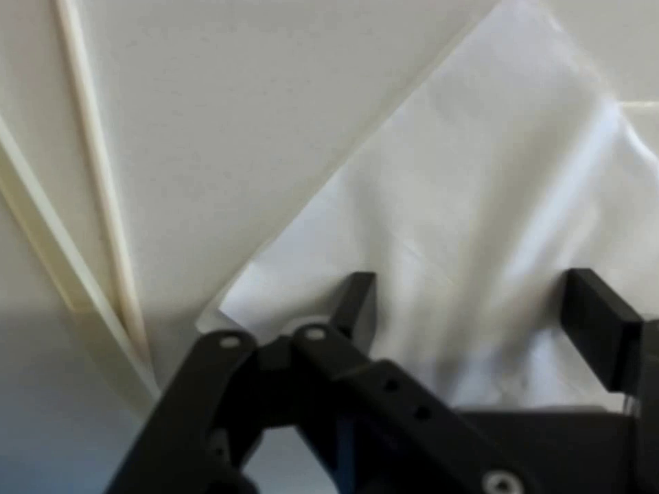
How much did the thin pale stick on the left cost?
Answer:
The photo can't tell us that.
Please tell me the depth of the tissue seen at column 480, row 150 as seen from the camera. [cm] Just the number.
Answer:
14.2
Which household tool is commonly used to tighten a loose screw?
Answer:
A screwdriver
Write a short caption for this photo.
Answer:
Black gripper over a thin white sheet
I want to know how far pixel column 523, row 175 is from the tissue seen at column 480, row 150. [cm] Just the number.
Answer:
1.6
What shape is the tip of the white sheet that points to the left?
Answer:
A pointed corner
